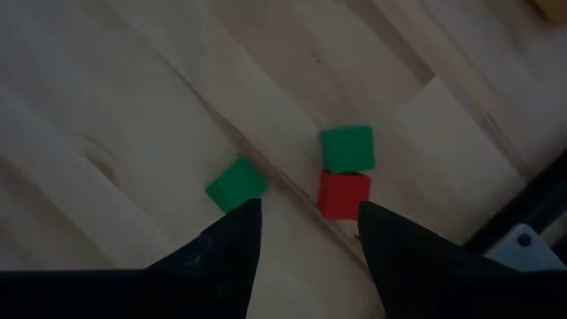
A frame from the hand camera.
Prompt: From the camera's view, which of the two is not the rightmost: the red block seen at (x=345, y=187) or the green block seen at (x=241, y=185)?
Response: the green block

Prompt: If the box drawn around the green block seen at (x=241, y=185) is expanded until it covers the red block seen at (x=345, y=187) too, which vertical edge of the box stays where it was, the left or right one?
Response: left

